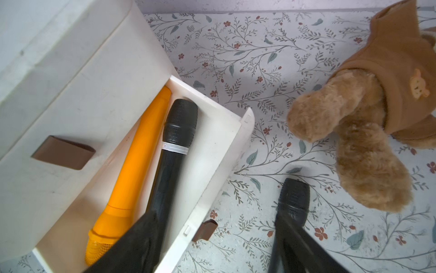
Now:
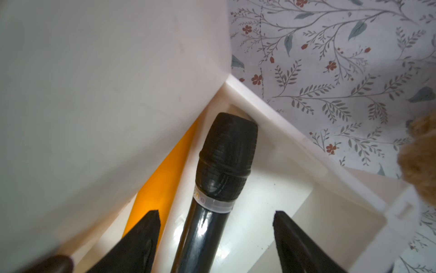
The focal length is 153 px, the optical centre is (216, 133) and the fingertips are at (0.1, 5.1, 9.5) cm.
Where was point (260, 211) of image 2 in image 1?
[209, 155]
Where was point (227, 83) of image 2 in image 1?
[170, 79]
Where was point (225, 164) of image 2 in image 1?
[177, 125]
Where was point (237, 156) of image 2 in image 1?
[184, 120]
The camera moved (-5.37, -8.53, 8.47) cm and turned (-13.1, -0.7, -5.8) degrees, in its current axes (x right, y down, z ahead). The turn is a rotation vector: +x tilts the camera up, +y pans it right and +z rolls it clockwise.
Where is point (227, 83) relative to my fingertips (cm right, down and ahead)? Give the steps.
Match in image 1: (170, 79)
Lens distortion: small
Corrected for the turn = (170, 79) rotated by (13.1, 0.7, 5.8) degrees = (175, 31)
Disparity in x = 175 − 227 = -52 px
Pixels from centre = 175 − 216 = -41 px
Depth = (focal length × move right − pixels from centre × move ahead) ÷ disparity = (153 × (-5.37) − (-41) × 8.47) ÷ (-52) = (-821.61 − (-347.27)) ÷ (-52) = -474.34 ÷ (-52) = 9.1 cm
Right of the camera ≈ 0.7 cm
Down from the camera ≈ -2.8 cm
From the fingertips = (right, down, depth) − fingertips = (0.7, -2.8, 9.1) − (0.1, 5.1, 9.5) = (0.6, -7.9, -0.4) cm
Between the fingers? no
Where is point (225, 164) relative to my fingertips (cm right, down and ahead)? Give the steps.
Match in image 1: (177, 125)
Lens distortion: small
Corrected for the turn = (177, 125) rotated by (13.1, 0.7, 5.8) degrees = (180, 85)
Disparity in y = 85 − 164 = -79 px
Pixels from centre = 85 − 133 = -48 px
Depth = (focal length × move down − pixels from centre × move ahead) ÷ disparity = (153 × (-8.53) − (-48) × 8.47) ÷ (-79) = (-1305.09 − (-406.56)) ÷ (-79) = -898.53 ÷ (-79) = 11.4 cm
Right of the camera ≈ 0.7 cm
Down from the camera ≈ 2.1 cm
From the fingertips = (right, down, depth) − fingertips = (0.7, 2.1, 11.4) − (0.1, 5.1, 9.5) = (0.6, -3.0, 1.9) cm
Between the fingers? no
